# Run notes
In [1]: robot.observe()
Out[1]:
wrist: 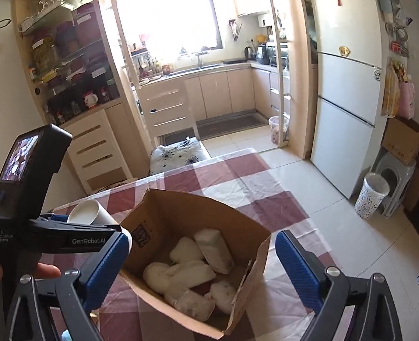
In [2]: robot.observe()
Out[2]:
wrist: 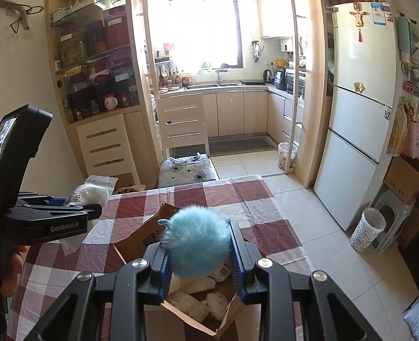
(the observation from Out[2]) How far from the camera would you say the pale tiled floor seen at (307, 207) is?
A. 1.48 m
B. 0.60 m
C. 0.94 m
A
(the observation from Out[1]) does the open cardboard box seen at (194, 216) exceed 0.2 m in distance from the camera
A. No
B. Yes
B
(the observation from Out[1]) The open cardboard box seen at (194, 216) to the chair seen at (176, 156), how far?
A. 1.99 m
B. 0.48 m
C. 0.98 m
C
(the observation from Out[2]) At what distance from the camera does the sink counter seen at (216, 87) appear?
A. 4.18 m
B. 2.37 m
B
